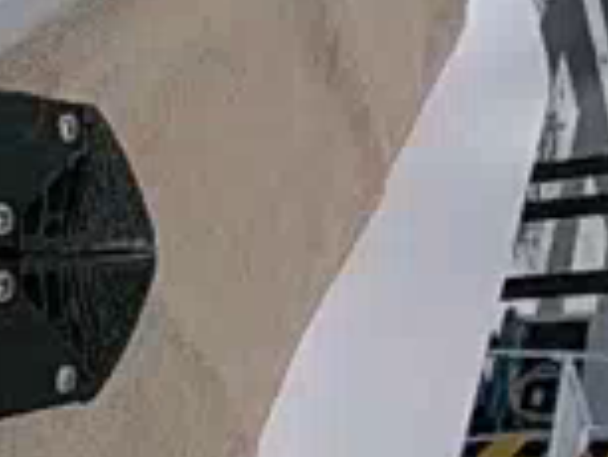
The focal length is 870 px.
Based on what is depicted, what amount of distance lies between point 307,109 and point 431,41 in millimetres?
183

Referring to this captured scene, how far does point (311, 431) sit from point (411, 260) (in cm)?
14.4

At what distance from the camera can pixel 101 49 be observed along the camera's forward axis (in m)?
0.290

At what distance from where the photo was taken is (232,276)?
333 mm

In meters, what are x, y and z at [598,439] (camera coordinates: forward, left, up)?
(2.323, -0.828, -0.595)

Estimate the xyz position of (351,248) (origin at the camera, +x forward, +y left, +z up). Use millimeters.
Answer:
(420, -24, -10)

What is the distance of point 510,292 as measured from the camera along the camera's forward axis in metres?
2.219

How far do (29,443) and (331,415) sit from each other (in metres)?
0.193

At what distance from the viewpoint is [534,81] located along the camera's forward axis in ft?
2.576

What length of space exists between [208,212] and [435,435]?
24.4cm

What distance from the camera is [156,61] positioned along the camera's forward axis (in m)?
0.311

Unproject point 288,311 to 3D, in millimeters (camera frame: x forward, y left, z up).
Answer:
(365, 5, -35)

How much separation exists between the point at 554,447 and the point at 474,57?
4.885 ft

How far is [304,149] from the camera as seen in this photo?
15.21 inches

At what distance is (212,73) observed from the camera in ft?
1.109

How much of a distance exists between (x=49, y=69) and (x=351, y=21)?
0.203 metres

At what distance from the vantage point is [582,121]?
16.006 feet

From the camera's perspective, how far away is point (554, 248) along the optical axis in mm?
3894
